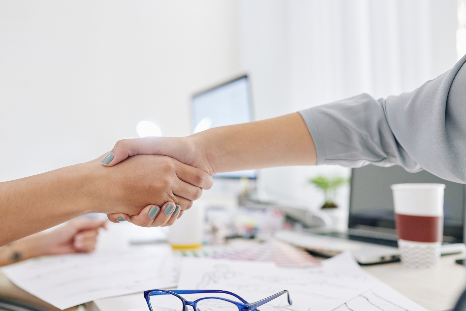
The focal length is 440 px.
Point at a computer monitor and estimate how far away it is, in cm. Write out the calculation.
Pixel: (223, 112)
Edge pixels: (221, 84), (231, 177)
Size in the image = sqrt((231 - 221)^2 + (177 - 84)^2) = 94 px
True size ≈ 28.7 cm
Distance = focal length * true size / size in the image = 440 * 28.7 / 94 = 134.3 cm
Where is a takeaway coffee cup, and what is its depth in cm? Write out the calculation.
Pixel: (419, 223)
Edge pixels: (417, 184), (421, 267)
Size in the image = sqrt((421 - 417)^2 + (267 - 184)^2) = 83 px
True size ≈ 14.3 cm
Distance = focal length * true size / size in the image = 440 * 14.3 / 83 = 75.8 cm
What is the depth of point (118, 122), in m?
1.833
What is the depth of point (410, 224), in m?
0.763
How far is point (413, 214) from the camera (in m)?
0.758
